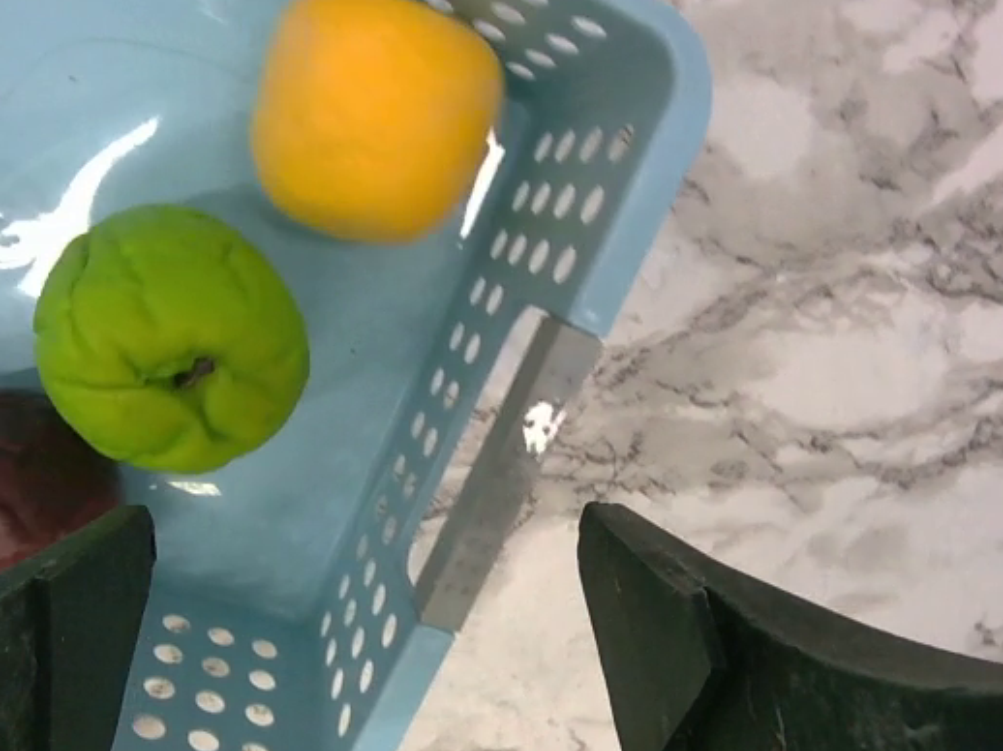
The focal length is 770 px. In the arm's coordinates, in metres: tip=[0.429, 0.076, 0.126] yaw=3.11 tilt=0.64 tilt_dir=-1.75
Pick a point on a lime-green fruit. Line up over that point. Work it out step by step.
Lime-green fruit: at (171, 331)
Going straight down, the gripper lands at: (338, 401)
Error right in the picture ≈ -0.041 m
Error up in the picture ≈ 0.032 m
Picture right, in the arm's axes = (cos(yaw), sin(yaw)) = (cos(3.11), sin(3.11)) = (-1.000, 0.032)
Picture up, in the arm's axes = (-sin(yaw), cos(yaw)) = (-0.032, -1.000)
Move = error right · picture right + error up · picture up = -0.041 · (-1.000, 0.032) + 0.032 · (-0.032, -1.000) = (0.040, -0.033) m
Target = tip + move = (0.429, 0.076) + (0.040, -0.033) = (0.469, 0.043) m
Length of the move = √(0.040² + (-0.033)²) = 0.052 m
Lined up before moving (within 0.02 m)? 0.052 ≥ 0.02, so no
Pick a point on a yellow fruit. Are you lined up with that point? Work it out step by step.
Yellow fruit: at (382, 91)
Going straight down, the gripper lands at: (338, 401)
Error right in the picture ≈ 0.008 m
Error up in the picture ≈ 0.084 m
Picture right, in the arm's axes = (cos(yaw), sin(yaw)) = (cos(3.11), sin(3.11)) = (-1.000, 0.032)
Picture up, in the arm's axes = (-sin(yaw), cos(yaw)) = (-0.032, -1.000)
Move = error right · picture right + error up · picture up = 0.008 · (-1.000, 0.032) + 0.084 · (-0.032, -1.000) = (-0.011, -0.084) m
Target = tip + move = (0.429, 0.076) + (-0.011, -0.084) = (0.418, -0.008) m
Length of the move = √((-0.011)² + (-0.084)²) = 0.085 m
Lined up (within 0.02 m)? 0.085 ≥ 0.02, so no
